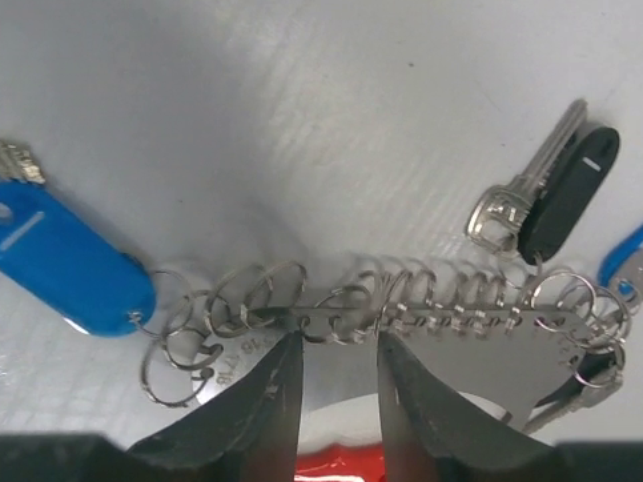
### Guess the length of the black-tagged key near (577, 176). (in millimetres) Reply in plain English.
Somewhere around 47 millimeters.

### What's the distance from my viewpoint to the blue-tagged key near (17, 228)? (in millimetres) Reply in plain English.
It's about 117 millimeters away.

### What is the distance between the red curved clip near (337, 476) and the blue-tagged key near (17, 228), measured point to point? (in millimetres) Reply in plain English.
Somewhere around 133 millimeters.

